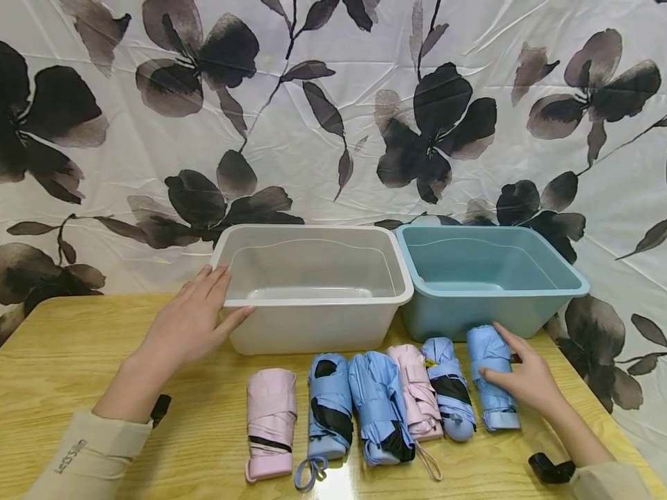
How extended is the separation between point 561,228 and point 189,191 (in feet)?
2.283

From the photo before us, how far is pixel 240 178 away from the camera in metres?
0.598

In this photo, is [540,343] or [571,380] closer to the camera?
[571,380]

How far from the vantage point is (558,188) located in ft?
1.988

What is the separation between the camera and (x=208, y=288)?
19.28 inches

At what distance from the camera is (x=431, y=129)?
0.567 m

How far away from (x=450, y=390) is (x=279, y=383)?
265 mm

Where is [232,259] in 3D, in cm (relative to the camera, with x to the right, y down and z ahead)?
(-18.8, 2.0, 66.0)

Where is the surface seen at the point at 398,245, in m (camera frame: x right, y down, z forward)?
(0.121, -0.010, 0.616)

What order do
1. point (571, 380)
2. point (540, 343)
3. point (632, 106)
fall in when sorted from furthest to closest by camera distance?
point (540, 343)
point (571, 380)
point (632, 106)

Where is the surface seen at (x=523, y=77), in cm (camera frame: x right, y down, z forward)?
(31.1, -31.4, 52.4)

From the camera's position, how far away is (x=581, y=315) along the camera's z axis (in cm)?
58.3

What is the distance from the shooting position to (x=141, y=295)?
0.741 meters

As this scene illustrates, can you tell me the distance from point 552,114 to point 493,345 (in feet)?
1.475

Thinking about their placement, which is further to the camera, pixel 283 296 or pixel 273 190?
pixel 283 296

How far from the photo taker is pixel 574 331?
60.4cm

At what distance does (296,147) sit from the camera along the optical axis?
0.566m

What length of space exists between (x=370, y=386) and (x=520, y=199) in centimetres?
50.1

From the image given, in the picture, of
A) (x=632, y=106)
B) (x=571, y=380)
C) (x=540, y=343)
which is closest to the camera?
(x=632, y=106)

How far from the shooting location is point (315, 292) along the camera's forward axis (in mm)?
736

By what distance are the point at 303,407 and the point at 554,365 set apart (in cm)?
47.4

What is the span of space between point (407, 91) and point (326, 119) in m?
0.137
